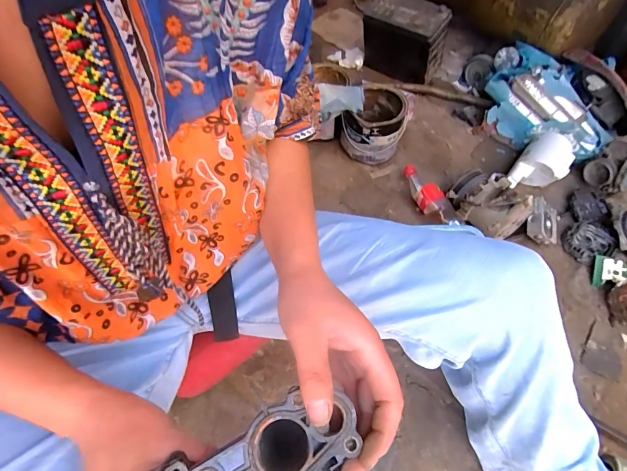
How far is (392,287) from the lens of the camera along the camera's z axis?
397 millimetres

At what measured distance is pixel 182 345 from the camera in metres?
0.457

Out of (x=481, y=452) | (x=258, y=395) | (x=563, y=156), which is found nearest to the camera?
(x=481, y=452)

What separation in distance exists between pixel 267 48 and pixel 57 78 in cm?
13.8

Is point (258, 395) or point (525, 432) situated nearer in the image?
point (525, 432)

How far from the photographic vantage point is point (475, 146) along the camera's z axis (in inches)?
41.12

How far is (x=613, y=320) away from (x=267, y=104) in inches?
33.49

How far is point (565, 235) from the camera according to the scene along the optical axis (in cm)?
85.7

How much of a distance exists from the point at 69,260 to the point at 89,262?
1.8 cm

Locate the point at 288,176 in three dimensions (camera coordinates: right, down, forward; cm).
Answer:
(-2.6, -6.1, 38.0)

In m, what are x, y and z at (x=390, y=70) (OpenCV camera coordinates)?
(0.250, -0.532, 1.172)

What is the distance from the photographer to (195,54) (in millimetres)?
239

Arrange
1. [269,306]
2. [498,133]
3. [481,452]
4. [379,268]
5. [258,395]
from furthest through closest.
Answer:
[498,133], [258,395], [481,452], [269,306], [379,268]

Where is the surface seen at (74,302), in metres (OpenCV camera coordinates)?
(-0.202, 0.056, 0.306)

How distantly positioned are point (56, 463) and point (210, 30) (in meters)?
0.365

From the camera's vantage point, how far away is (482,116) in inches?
41.29

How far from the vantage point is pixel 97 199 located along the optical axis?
0.817ft

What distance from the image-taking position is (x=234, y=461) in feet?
0.764

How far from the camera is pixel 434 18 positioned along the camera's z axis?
3.319 feet

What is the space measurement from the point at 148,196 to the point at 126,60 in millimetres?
108

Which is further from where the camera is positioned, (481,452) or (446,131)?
(446,131)

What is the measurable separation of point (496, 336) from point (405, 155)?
723 mm

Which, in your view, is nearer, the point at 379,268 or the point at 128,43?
the point at 128,43
